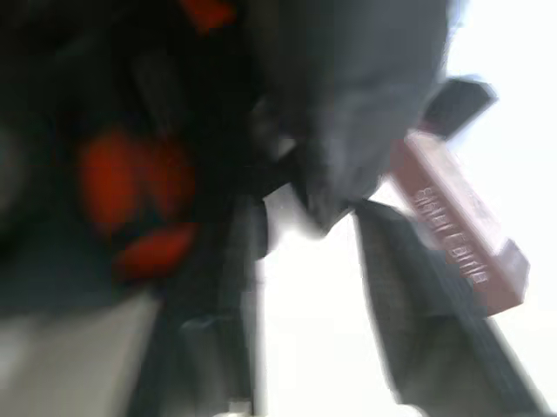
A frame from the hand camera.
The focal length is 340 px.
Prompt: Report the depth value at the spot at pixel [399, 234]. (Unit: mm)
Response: roughly 71 millimetres

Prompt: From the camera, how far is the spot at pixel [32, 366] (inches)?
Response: roughly 3.6 inches

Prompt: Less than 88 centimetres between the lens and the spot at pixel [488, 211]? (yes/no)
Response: yes

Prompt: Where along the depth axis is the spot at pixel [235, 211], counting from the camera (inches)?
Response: roughly 3.1 inches

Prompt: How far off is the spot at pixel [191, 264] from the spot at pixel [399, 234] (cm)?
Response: roughly 4.2 centimetres

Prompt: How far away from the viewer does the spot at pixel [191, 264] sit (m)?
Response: roughly 0.063 metres

